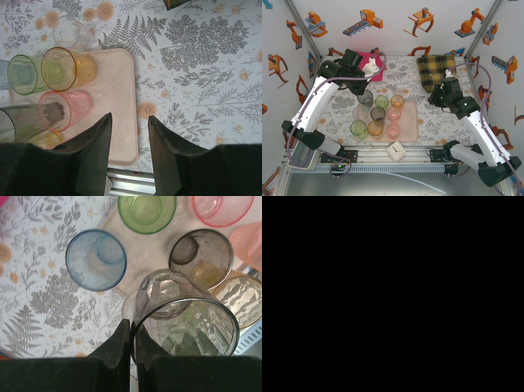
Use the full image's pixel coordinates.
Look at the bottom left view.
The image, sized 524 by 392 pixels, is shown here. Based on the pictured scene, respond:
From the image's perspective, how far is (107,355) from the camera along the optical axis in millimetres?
78

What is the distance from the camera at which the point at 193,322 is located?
0.556 feet

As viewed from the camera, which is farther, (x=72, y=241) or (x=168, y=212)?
(x=168, y=212)

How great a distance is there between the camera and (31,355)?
49.8cm

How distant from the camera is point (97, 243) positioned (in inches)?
10.49

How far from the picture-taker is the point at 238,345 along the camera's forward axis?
453 millimetres

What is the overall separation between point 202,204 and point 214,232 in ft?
0.481

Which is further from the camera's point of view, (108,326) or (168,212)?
(108,326)

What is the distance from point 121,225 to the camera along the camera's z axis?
0.373 meters

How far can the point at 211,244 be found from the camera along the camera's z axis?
10.44 inches

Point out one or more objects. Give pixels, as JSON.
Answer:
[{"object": "blue glass", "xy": [96, 259]}]

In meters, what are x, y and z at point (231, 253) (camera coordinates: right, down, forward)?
(0.128, -0.052, 0.247)

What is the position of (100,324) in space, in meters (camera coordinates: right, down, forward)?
(-0.073, 0.072, 0.454)

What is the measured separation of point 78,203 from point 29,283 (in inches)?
8.02

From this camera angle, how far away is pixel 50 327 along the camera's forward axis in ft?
1.521

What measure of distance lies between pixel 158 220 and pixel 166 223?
0.083m

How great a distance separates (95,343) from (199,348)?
0.355 m

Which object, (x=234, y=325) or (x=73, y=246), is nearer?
(x=234, y=325)
